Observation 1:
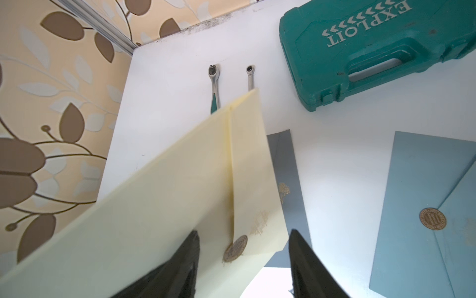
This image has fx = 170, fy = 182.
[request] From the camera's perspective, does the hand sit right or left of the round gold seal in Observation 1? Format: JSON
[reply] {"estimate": "left"}
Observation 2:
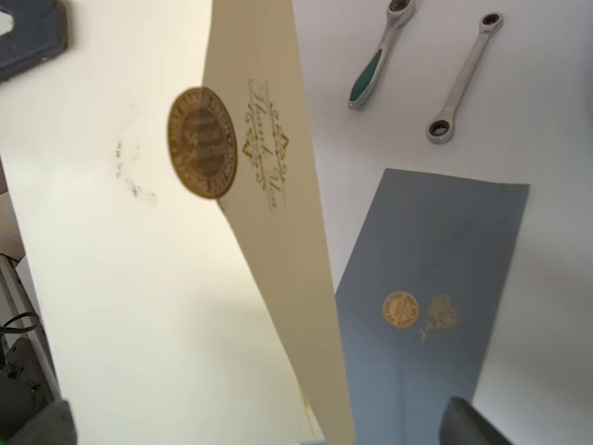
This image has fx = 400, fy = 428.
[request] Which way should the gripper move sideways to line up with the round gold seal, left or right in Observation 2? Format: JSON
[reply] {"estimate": "right"}
